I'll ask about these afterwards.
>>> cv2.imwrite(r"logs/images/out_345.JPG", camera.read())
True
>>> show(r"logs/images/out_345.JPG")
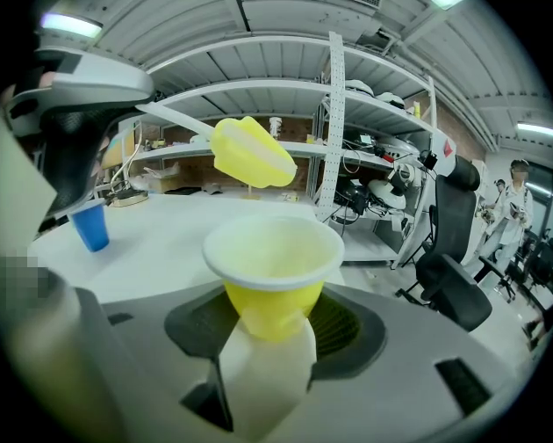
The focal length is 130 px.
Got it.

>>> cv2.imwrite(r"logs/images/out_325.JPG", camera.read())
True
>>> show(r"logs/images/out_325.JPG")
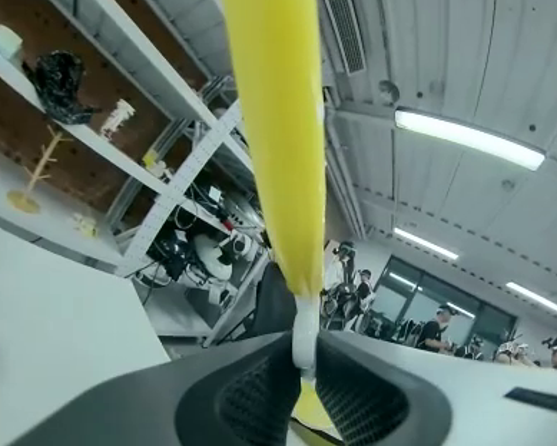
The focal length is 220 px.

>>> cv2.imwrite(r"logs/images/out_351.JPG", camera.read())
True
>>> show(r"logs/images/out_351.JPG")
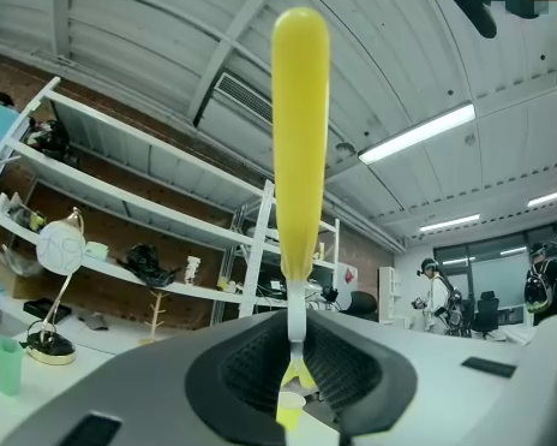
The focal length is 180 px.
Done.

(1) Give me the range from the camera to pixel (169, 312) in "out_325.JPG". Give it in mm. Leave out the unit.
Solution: 1664
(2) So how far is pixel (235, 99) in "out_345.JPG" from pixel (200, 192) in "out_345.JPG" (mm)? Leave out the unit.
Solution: 939
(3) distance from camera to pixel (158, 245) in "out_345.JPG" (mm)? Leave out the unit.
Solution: 173
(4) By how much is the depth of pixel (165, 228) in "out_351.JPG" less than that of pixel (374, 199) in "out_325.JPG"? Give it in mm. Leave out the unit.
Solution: 2292
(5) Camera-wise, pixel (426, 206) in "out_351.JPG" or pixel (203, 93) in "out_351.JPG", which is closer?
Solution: pixel (203, 93) in "out_351.JPG"
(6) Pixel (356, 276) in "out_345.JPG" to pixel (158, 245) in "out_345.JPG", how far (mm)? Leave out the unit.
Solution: 1482
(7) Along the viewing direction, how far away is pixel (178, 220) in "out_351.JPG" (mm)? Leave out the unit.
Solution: 1106
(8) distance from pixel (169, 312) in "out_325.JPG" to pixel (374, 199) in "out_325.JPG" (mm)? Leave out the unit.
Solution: 3665
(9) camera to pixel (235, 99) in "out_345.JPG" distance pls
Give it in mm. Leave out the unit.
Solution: 886
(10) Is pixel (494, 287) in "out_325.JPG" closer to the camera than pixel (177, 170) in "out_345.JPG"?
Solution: no
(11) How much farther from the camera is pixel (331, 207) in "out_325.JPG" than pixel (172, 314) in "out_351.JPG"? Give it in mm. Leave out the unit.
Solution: 2623
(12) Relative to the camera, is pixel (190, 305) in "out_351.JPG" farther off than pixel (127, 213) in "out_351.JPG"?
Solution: yes
